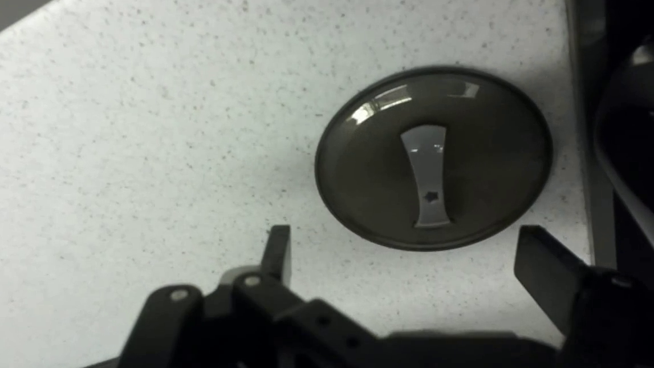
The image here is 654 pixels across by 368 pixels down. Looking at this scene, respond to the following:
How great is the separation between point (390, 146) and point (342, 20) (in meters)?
0.061

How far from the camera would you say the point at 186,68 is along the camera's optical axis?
189mm

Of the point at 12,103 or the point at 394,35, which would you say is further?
the point at 12,103

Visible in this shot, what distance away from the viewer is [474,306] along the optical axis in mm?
286

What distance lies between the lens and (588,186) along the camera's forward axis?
20.5cm

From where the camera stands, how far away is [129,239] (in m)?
0.271

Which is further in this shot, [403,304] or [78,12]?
[403,304]

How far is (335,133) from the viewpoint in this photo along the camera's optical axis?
0.198 meters

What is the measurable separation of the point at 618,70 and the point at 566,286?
0.298 feet

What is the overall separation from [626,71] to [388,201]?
113 millimetres

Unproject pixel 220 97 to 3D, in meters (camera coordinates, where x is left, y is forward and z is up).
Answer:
(0.050, 0.197, 0.041)

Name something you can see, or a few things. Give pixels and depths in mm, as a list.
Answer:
- lid [430,162]: 193 mm

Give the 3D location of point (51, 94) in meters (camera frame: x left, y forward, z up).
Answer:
(0.135, 0.203, 0.044)

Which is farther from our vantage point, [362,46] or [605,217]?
[605,217]

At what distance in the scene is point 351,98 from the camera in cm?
19.1

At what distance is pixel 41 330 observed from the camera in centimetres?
36.0

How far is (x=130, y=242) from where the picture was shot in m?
0.273

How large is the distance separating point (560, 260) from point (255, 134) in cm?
14.2
